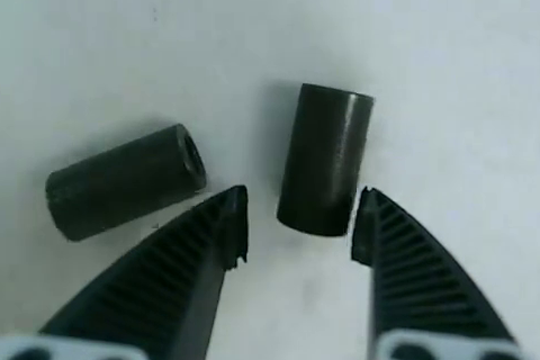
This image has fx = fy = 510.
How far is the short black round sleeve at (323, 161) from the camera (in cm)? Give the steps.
Actual size ~ 3.9 cm
Endpoints: (310, 233), (338, 89)
Size in pixels = sqrt((338 - 310)**2 + (233 - 89)**2) = 147 px
Depth = focal length * actual size / size in pixels = 510 * 3.9 / 147 = 13.5 cm
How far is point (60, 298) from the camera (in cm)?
15.2
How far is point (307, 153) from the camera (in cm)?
13.5
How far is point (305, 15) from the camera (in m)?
0.148
